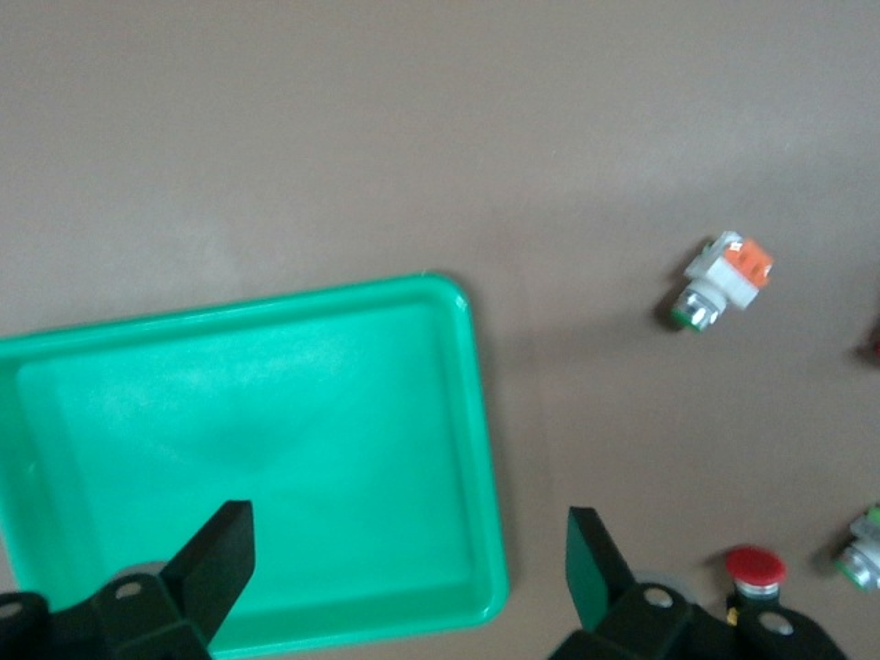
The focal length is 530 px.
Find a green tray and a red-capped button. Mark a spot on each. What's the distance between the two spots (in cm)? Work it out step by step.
Green tray: pixel (325, 406), depth ≈ 37.3 cm
Red-capped button: pixel (752, 564), depth ≈ 38.6 cm
Difference across the image ≈ 33.1 cm
Depth difference = 38.6 − 37.3 = 1.3 cm
Straight-line distance = √(difference across the image² + depth difference²) = √(33.1² + 1.3²) = 33.1 cm
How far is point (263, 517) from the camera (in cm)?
38.6
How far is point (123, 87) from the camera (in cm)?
33.7
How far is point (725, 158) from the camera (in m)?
0.36
